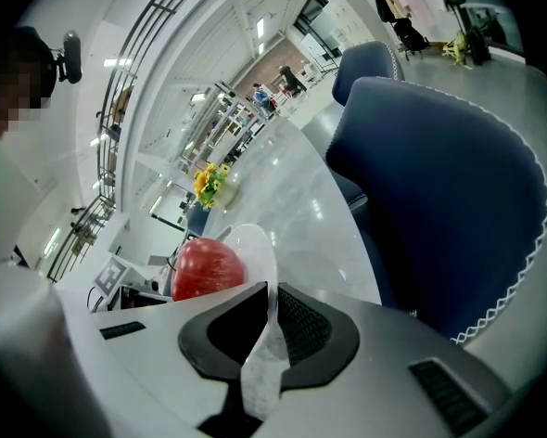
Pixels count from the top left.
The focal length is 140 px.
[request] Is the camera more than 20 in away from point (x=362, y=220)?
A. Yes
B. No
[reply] B.
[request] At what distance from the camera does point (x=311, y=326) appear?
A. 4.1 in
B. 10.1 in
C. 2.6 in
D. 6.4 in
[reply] C.
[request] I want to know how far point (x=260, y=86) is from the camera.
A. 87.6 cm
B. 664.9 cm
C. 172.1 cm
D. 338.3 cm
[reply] D.
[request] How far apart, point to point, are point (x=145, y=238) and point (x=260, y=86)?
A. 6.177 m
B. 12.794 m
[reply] A.
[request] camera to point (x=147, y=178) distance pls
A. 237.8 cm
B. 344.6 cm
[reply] B.
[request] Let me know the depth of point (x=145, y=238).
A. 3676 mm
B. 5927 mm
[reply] A.
